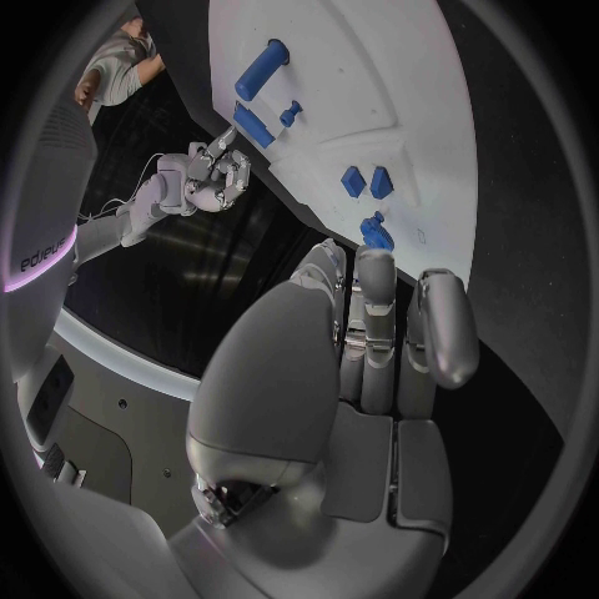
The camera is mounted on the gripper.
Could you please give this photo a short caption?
Robot hands near a white table with blue pieces
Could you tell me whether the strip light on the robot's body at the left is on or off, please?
On
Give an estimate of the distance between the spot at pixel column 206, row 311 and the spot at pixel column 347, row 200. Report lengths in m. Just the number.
1.083
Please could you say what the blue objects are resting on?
A white curved-edged surface
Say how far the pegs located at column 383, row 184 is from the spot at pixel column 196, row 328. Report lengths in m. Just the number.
1.271
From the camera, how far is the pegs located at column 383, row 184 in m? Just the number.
0.122
